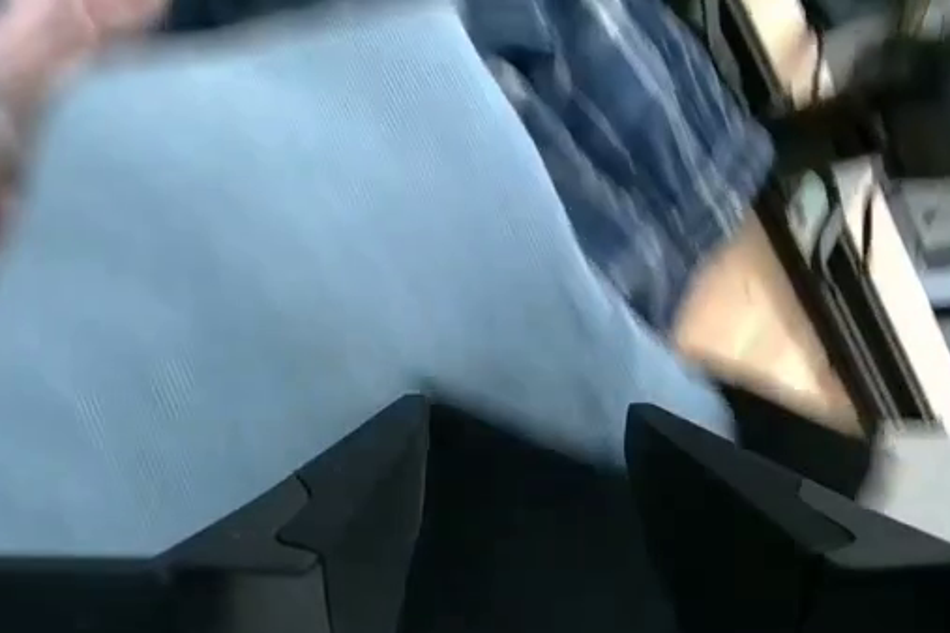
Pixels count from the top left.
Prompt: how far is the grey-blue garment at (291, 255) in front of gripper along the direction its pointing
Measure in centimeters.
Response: Approximately 2.3 centimeters.

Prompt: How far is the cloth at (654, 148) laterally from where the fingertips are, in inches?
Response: Right: 2.8 inches.

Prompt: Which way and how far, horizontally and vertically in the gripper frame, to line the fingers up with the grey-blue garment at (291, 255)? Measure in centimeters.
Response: Left: 4.4 centimeters, up: 2.9 centimeters.

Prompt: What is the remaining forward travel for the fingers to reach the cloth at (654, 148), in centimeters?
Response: Approximately 17.3 centimeters.

